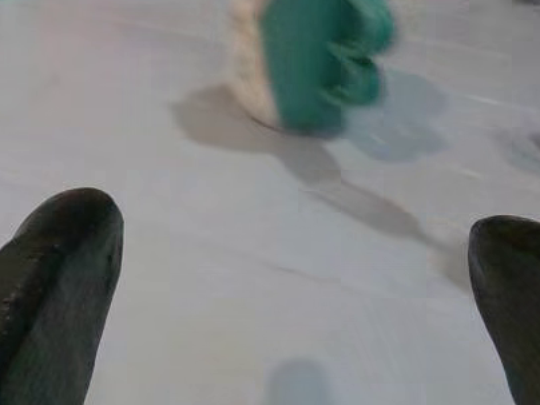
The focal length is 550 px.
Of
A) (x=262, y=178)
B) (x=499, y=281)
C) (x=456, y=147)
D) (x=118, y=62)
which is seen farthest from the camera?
(x=118, y=62)

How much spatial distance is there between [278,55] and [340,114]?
1.77 inches

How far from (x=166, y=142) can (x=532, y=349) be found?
220mm

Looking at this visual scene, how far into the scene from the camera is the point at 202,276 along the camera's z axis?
0.201 metres

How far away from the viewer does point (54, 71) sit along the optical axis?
33.0 cm

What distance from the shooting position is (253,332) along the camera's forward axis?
18.3 centimetres

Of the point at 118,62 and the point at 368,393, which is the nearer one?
the point at 368,393

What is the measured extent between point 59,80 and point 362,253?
0.212 metres

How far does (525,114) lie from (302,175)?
0.171 meters

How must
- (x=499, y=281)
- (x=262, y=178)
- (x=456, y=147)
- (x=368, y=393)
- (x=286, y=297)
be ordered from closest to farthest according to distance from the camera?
(x=499, y=281), (x=368, y=393), (x=286, y=297), (x=262, y=178), (x=456, y=147)

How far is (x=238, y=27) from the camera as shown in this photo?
26.9 centimetres

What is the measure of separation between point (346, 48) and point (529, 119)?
0.162 meters

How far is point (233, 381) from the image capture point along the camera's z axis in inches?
6.57

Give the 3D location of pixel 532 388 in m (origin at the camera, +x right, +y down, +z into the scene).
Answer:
(0.038, 0.027, 0.080)

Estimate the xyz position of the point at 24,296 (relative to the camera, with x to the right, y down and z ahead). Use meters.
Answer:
(-0.029, 0.011, 0.065)

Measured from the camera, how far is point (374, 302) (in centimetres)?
20.0

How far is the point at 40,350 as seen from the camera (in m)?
0.065

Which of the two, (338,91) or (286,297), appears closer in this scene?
(286,297)

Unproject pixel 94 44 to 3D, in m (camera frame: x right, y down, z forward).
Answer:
(-0.120, -0.108, 0.369)

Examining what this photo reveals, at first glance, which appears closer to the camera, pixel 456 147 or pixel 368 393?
pixel 368 393

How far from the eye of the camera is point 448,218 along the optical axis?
0.246 metres

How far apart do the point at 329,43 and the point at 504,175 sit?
0.116 meters

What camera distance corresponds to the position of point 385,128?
1.014 feet
